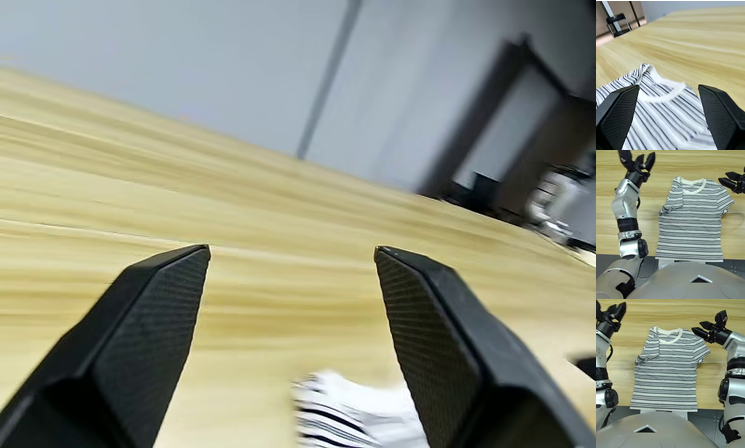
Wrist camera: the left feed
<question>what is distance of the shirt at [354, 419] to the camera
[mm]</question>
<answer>The shirt at [354, 419] sits about 229 mm away.</answer>
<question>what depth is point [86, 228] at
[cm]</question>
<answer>Estimated at 30.4 cm.</answer>
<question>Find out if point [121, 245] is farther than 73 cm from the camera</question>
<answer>No</answer>
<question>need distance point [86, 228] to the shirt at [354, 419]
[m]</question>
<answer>About 0.324 m, straight-line.</answer>
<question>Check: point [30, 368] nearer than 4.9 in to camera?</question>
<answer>No</answer>
